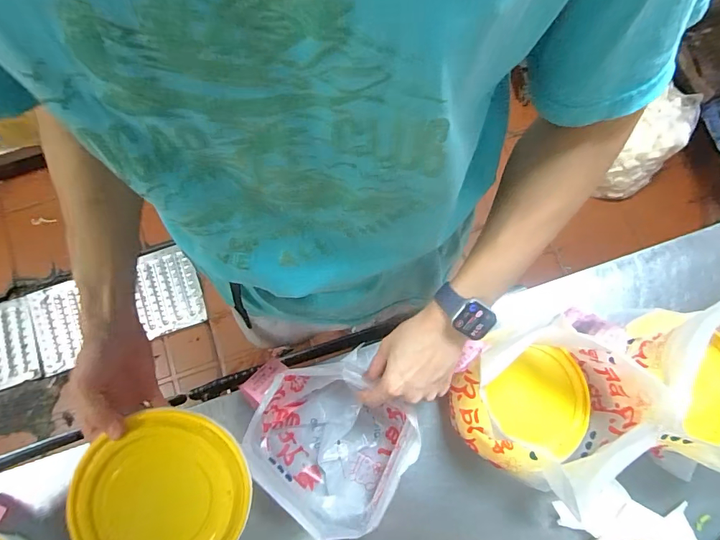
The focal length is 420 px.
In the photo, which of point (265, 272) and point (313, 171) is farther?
point (265, 272)

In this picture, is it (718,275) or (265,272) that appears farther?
(718,275)

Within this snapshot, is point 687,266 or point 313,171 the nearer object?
point 313,171

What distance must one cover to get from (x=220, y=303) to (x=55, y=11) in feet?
4.029

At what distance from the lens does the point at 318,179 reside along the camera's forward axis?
0.895ft

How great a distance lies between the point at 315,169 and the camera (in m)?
0.264

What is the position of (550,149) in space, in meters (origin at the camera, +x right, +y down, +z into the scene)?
(0.157, -0.099, 0.343)

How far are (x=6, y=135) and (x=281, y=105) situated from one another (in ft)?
5.222

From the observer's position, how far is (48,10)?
0.576ft

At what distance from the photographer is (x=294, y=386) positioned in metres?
0.531

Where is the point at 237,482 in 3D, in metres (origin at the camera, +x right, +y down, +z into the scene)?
(-0.124, 0.217, 0.421)

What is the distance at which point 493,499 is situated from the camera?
0.550m

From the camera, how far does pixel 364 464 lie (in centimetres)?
53.6

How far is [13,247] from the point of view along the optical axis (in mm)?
1525

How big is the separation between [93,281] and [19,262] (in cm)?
142.8

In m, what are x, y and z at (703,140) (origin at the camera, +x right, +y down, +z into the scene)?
(1.313, -0.490, 1.563)

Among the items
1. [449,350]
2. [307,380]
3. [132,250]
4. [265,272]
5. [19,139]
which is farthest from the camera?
[19,139]

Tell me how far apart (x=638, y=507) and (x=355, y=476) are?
1.184ft

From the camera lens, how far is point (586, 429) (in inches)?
19.35

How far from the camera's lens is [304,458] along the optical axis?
0.546m

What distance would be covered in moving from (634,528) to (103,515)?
0.598 m

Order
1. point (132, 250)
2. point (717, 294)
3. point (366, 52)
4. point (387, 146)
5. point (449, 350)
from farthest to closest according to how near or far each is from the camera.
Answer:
point (717, 294)
point (132, 250)
point (449, 350)
point (387, 146)
point (366, 52)

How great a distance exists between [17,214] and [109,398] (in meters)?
1.440
